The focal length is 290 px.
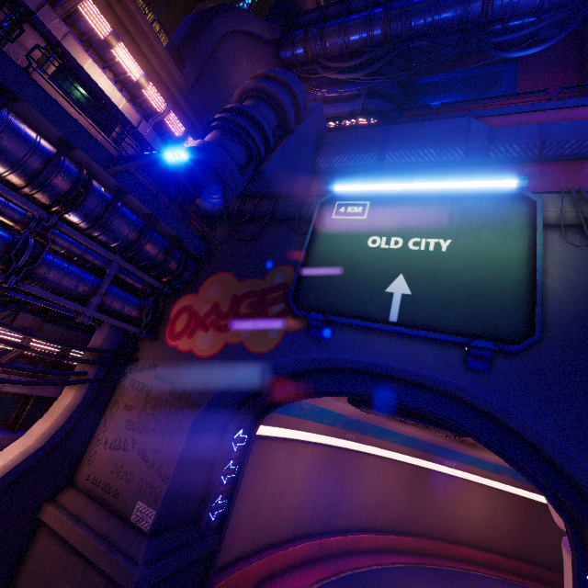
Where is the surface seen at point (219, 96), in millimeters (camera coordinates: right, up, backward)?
(-6300, 16657, -24734)

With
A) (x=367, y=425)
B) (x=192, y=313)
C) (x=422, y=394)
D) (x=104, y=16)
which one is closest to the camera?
(x=422, y=394)

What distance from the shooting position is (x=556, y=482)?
902 cm

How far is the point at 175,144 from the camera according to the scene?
59.3 ft

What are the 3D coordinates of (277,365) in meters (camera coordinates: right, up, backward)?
(-0.65, -2.74, -11.30)

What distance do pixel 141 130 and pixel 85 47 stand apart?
145 inches

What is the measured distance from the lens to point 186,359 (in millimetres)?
12461

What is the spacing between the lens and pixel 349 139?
16.9 metres

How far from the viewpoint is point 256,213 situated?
1444 centimetres

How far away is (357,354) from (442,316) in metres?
2.95

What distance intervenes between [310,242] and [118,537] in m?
12.5

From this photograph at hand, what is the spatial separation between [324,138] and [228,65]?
14841 millimetres

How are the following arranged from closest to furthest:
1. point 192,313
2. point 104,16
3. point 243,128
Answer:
point 243,128 → point 192,313 → point 104,16

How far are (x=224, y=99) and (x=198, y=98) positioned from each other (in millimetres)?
3307

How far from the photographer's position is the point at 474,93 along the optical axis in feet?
89.6

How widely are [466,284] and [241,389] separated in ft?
30.4

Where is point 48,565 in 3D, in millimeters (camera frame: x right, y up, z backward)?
(-8575, -9472, -10258)

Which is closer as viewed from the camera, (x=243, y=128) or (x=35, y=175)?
(x=35, y=175)

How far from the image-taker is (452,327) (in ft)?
29.1

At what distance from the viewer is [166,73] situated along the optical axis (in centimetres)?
1908

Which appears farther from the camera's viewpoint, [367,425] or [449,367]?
[367,425]

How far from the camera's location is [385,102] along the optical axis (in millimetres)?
29922

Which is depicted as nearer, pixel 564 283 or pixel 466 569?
pixel 564 283
